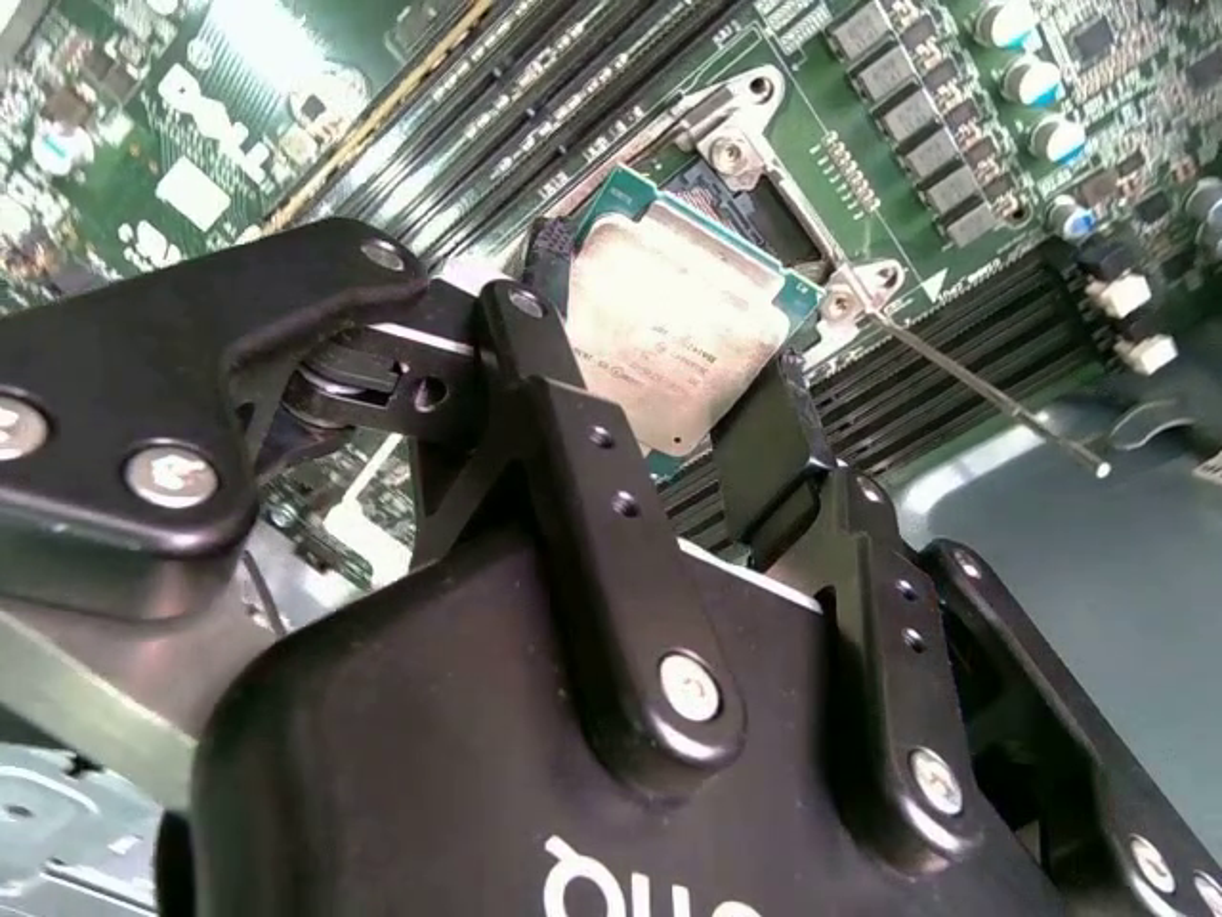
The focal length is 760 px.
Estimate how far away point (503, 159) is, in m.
0.172
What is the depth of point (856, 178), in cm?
17.5
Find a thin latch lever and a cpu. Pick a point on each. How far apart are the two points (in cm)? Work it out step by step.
Thin latch lever: pixel (993, 394), depth ~ 15.3 cm
Cpu: pixel (673, 316), depth ~ 14.7 cm
Difference in the image plane ~ 6.7 cm
Depth difference = 15.3 - 14.7 = 0.6 cm
Distance = sqrt(difference in the image plane**2 + depth difference**2) = sqrt(6.7**2 + 0.6**2) = 6.7 cm
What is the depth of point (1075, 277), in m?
0.175
